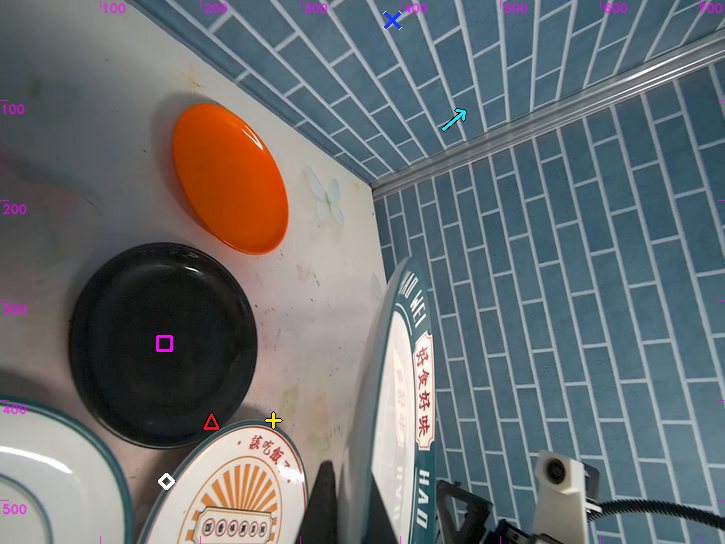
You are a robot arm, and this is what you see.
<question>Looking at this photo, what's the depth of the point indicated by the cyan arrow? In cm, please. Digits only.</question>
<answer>60.3</answer>
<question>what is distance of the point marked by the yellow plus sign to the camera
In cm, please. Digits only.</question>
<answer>32.0</answer>
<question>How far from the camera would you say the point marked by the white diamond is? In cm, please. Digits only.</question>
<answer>21.3</answer>
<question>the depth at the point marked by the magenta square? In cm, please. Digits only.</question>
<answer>23.0</answer>
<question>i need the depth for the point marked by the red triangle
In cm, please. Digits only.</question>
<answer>24.2</answer>
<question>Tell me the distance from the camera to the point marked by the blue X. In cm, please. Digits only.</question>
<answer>39.4</answer>
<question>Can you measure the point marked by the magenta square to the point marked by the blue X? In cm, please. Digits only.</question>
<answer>42.0</answer>
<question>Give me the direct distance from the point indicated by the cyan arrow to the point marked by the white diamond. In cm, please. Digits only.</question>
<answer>66.7</answer>
